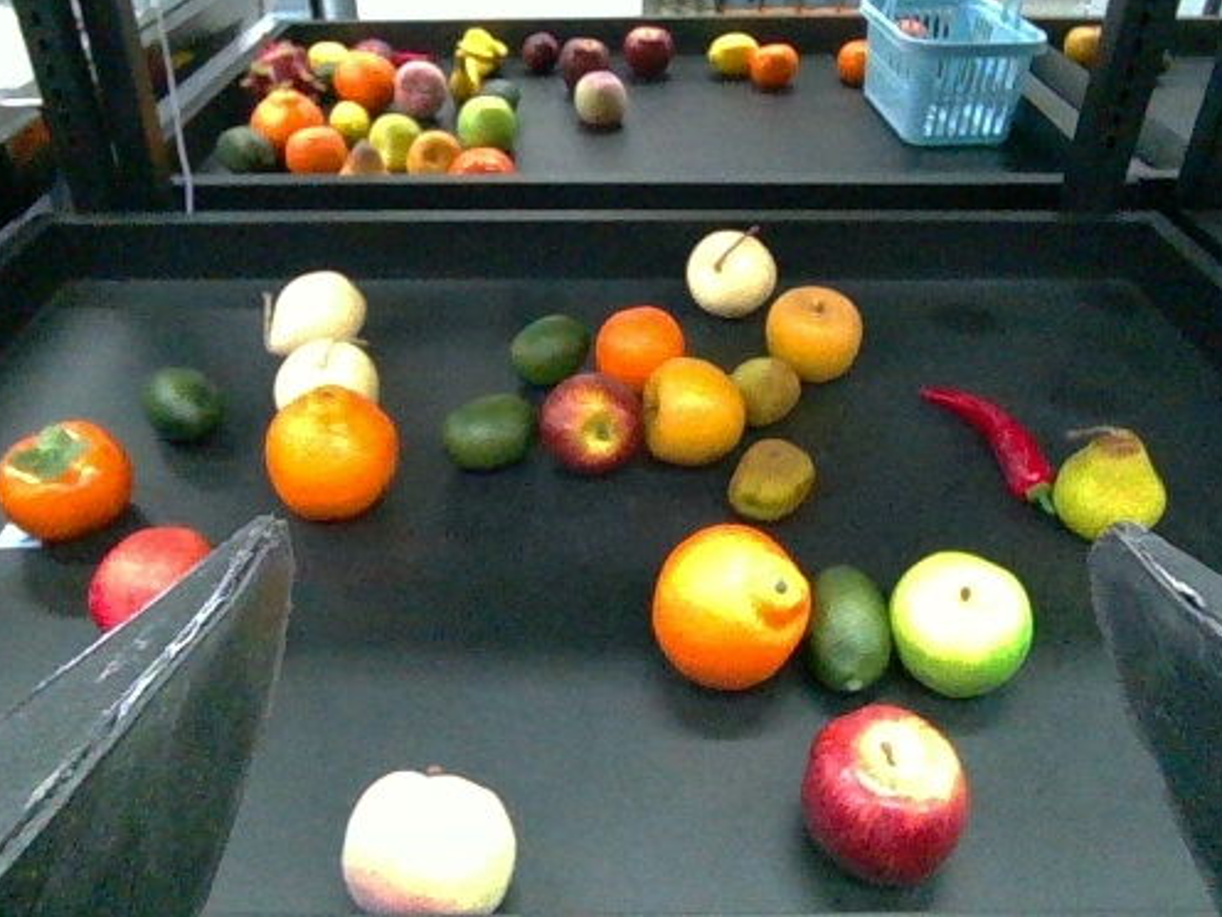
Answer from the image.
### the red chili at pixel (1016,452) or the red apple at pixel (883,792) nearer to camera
The red apple is closer to the camera.

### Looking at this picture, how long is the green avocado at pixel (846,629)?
Probably 79 mm.

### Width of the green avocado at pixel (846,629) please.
About 48 mm.

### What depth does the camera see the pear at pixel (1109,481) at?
666 mm from the camera.

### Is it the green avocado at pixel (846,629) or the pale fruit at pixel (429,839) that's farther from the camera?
The green avocado is further away.

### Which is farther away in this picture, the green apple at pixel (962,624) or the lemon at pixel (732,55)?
The farther one is the lemon.

